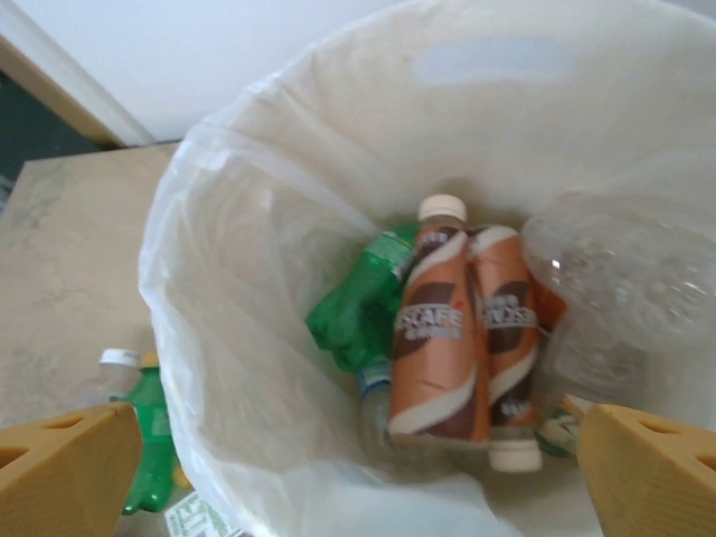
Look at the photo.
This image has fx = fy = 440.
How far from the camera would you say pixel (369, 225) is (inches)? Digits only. 13.6
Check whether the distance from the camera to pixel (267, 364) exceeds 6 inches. Yes
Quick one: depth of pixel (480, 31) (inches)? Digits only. 9.2
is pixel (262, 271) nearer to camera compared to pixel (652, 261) No
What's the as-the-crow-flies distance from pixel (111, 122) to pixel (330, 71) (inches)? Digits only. 23.8
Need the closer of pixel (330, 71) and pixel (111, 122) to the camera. pixel (330, 71)
